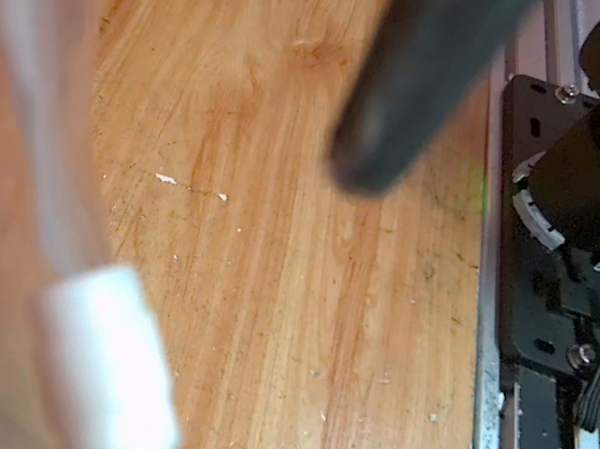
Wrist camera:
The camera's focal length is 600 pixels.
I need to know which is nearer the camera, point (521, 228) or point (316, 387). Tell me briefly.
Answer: The closer one is point (316, 387).
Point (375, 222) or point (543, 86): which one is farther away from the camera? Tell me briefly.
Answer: That's point (543, 86).
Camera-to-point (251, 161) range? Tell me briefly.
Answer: Its depth is about 35.8 centimetres.
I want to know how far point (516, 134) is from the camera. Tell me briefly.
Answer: The camera is 42.2 centimetres from point (516, 134).
